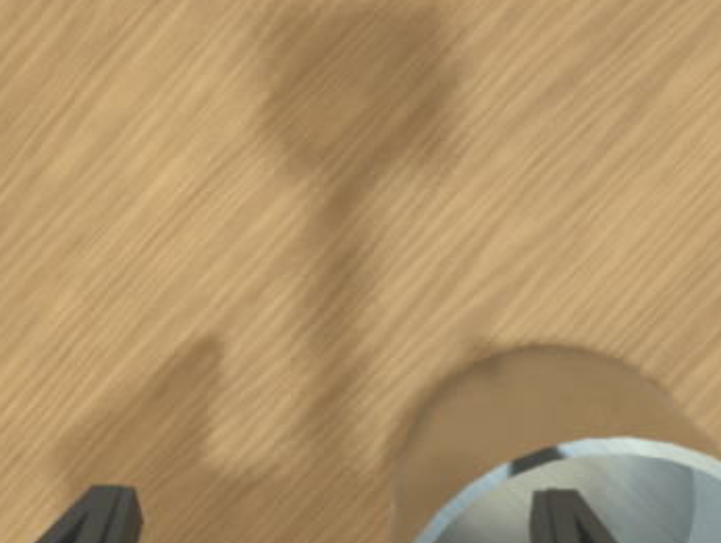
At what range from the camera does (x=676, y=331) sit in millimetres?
253

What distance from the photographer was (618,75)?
0.247 meters

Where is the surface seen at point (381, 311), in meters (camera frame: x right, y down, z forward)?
(0.006, 0.011, 0.259)

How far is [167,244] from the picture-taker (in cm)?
26.1

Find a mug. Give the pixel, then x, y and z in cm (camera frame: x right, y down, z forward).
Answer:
(659,510), at (8.7, 6.9, 25.5)

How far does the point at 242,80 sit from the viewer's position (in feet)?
0.834

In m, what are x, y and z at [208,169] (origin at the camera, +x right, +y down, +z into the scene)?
(-0.043, -0.029, 0.258)

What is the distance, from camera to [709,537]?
0.787 feet

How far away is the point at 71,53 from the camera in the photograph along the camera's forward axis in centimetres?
25.7

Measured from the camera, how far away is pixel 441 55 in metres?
0.250

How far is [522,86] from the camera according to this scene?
24.9 cm
